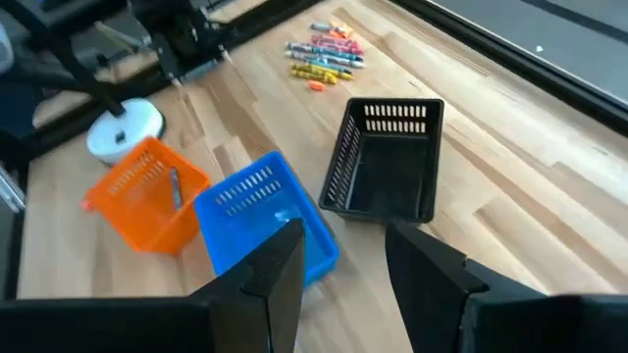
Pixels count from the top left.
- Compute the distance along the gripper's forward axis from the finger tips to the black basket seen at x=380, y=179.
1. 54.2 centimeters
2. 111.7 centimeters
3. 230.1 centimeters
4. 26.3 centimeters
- 4
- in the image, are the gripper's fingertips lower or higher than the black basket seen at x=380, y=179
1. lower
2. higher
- 1
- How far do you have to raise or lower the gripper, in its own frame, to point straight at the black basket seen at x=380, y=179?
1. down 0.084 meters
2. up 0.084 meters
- 1
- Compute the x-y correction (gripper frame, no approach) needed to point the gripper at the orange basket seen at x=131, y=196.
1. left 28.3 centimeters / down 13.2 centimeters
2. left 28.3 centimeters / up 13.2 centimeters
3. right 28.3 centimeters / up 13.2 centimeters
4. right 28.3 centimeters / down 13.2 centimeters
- 1
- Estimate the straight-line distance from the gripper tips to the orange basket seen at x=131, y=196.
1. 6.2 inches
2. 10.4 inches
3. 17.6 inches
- 3
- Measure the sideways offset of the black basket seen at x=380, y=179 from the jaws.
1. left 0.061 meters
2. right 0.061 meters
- 2
